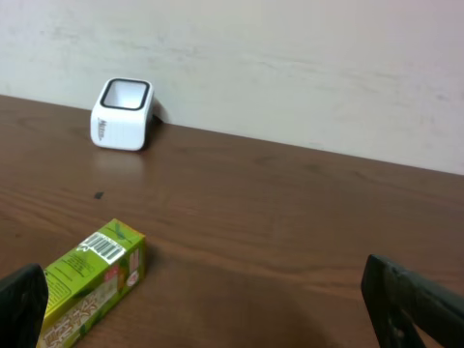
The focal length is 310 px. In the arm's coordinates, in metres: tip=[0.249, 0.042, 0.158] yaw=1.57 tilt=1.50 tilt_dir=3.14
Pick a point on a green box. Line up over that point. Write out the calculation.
Green box: pixel (95, 275)
Going straight down, the gripper lands: below the picture
Error right in the picture ≈ -0.065 m
Error up in the picture ≈ 0.092 m
Picture right, in the arm's axes = (cos(yaw), sin(yaw)) = (cos(1.57), sin(1.57)) = (0.001, 1.000)
Picture up, in the arm's axes = (-sin(yaw), cos(yaw)) = (-1.000, 0.001)
Move = error right × picture right + error up × picture up = -0.065 × (0.001, 1.000) + 0.092 × (-1.000, 0.001) = (-0.092, -0.065) m
Goal = tip + move = (0.249, 0.042) + (-0.092, -0.065) = (0.157, -0.023) m
Distance to move = √((-0.092)² + (-0.065)²) = 0.113 m
Lined up before moving (within 0.02 m)? 0.113 ≥ 0.02, so no
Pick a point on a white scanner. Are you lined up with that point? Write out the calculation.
White scanner: pixel (122, 107)
Going straight down, the gripper lands: below the picture
Error right in the picture ≈ -0.115 m
Error up in the picture ≈ 0.407 m
Picture right, in the arm's axes = (cos(yaw), sin(yaw)) = (cos(1.57), sin(1.57)) = (0.001, 1.000)
Picture up, in the arm's axes = (-sin(yaw), cos(yaw)) = (-1.000, 0.001)
Move = error right × picture right + error up × picture up = -0.115 × (0.001, 1.000) + 0.407 × (-1.000, 0.001) = (-0.407, -0.115) m
Goal = tip + move = (0.249, 0.042) + (-0.407, -0.115) = (-0.158, -0.073) m
Distance to move = √((-0.407)² + (-0.115)²) = 0.423 m
Lined up (within 0.02 m)? 0.423 ≥ 0.02, so no
